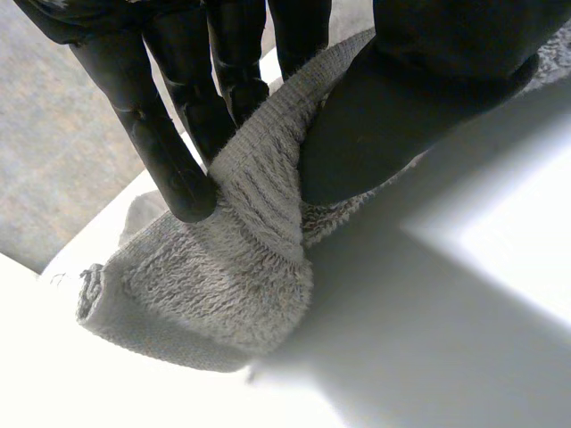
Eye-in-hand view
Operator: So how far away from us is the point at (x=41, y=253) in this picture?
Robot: The point at (x=41, y=253) appears at a camera distance of 66.6 centimeters.
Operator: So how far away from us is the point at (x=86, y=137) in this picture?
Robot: The point at (x=86, y=137) appears at a camera distance of 62.8 centimeters.
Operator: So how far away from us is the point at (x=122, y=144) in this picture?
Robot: The point at (x=122, y=144) appears at a camera distance of 65.7 centimeters.
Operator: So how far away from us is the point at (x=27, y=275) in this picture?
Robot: The point at (x=27, y=275) appears at a camera distance of 63.4 centimeters.
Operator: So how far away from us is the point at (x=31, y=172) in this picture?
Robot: The point at (x=31, y=172) appears at a camera distance of 61.3 centimeters.
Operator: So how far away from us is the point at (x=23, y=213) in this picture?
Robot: The point at (x=23, y=213) appears at a camera distance of 63.1 centimeters.
